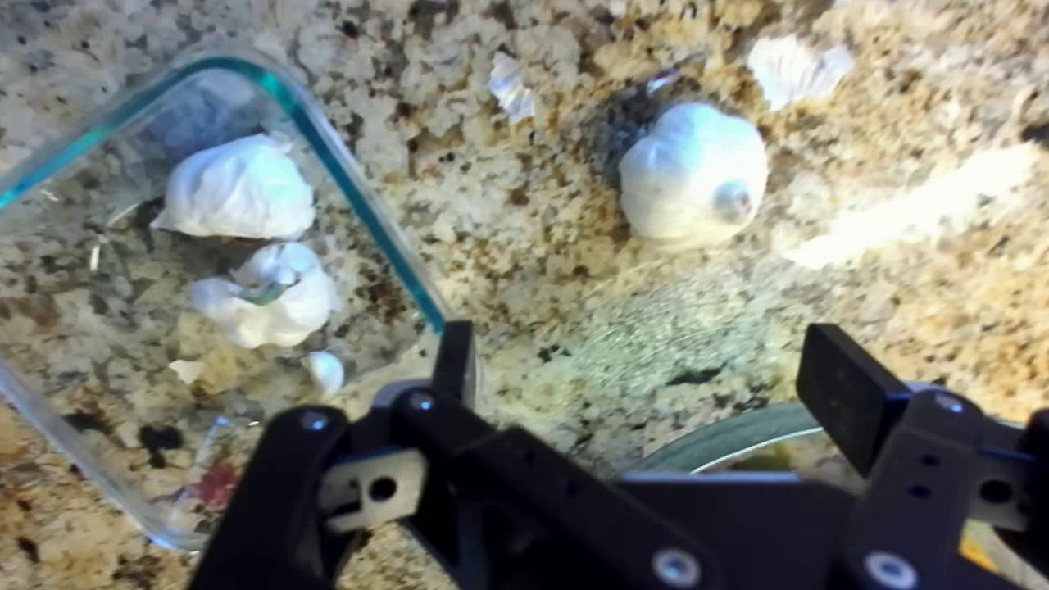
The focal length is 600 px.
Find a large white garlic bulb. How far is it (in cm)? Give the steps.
Position in the image: (693, 169)
Edge pixels: (620, 179), (767, 172)
Span in pixels = sqrt((767 - 620)^2 + (179 - 172)^2) = 147 px
Real span: about 5.9 cm
Distance from the camera = focal length * real span / span in pixels = 600 * 5.9 / 147 = 24.1 cm
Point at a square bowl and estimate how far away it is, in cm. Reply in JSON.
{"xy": [154, 427], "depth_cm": 30.8}
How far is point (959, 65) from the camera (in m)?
0.260
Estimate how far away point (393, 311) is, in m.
0.290
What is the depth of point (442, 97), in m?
0.259
